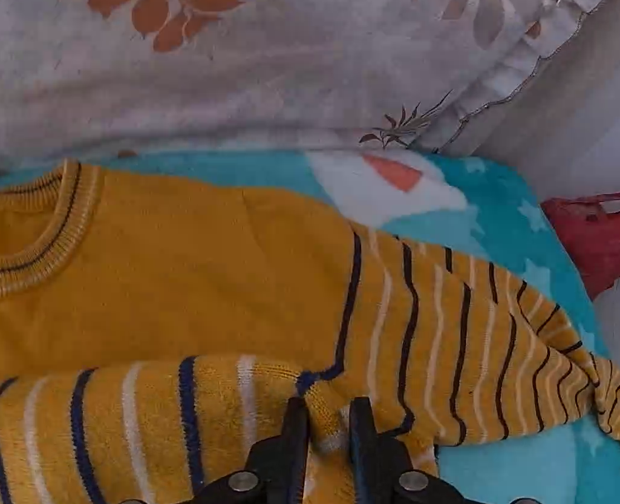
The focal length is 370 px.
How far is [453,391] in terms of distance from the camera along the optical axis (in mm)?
189

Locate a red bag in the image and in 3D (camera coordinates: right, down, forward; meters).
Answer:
[618,232], at (0.491, -0.055, 0.448)

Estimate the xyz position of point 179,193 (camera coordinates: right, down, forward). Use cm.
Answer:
(-6.4, -3.0, 17.5)

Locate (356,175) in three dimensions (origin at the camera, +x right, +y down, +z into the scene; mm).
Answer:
(31, -52, 247)

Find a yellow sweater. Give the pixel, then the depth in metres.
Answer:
(164, 281), 0.156 metres

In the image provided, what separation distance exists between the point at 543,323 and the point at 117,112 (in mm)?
318

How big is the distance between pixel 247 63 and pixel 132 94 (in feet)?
0.178

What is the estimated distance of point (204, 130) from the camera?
19.1 cm

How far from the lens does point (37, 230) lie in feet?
0.457

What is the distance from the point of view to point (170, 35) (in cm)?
12.8

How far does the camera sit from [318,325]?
175 millimetres

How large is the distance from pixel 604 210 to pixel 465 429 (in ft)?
1.894

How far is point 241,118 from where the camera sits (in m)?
0.192

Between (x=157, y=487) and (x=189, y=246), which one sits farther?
(x=189, y=246)

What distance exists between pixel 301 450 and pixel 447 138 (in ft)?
1.039

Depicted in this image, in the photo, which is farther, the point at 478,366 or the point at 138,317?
the point at 478,366

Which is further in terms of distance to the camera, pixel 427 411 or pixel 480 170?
pixel 480 170

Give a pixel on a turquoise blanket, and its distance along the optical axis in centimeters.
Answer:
[515, 468], 17.8 centimeters

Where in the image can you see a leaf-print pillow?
(243,26)

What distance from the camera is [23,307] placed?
12.6cm

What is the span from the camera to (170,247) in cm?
16.1
